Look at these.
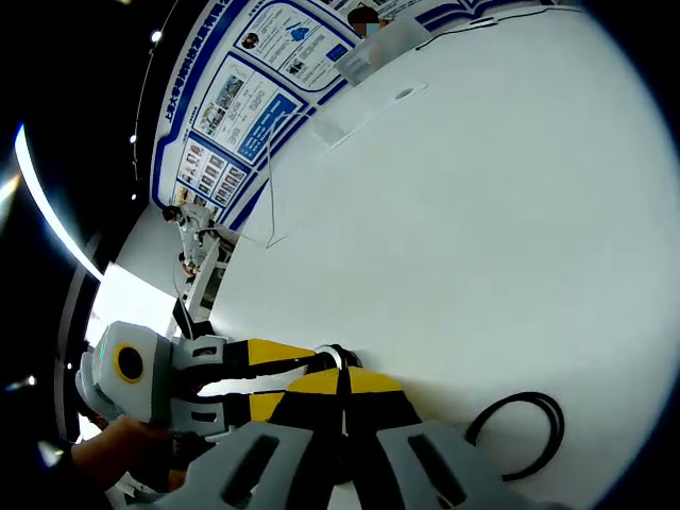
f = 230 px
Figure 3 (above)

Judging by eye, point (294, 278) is 0.263 metres from the camera.
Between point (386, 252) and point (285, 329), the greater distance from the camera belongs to point (285, 329).
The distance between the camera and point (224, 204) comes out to 3.117 metres.
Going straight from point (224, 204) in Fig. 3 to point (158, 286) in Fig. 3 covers 1.988 metres.
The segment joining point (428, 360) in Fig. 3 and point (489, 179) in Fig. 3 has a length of 0.126 metres.
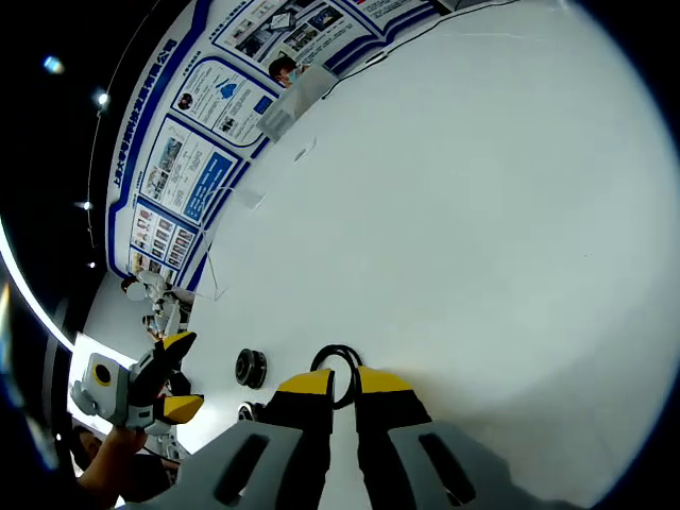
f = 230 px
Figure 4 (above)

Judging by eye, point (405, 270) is 0.140 metres from the camera.
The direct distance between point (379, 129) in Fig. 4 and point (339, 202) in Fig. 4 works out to 0.122 metres.
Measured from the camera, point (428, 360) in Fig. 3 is 0.106 metres away.
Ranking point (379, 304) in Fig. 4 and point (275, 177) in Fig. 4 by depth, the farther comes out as point (275, 177) in Fig. 4.
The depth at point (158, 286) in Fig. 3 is 3.021 metres.
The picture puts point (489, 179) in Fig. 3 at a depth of 0.125 metres.
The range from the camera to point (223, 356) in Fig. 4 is 0.293 metres.
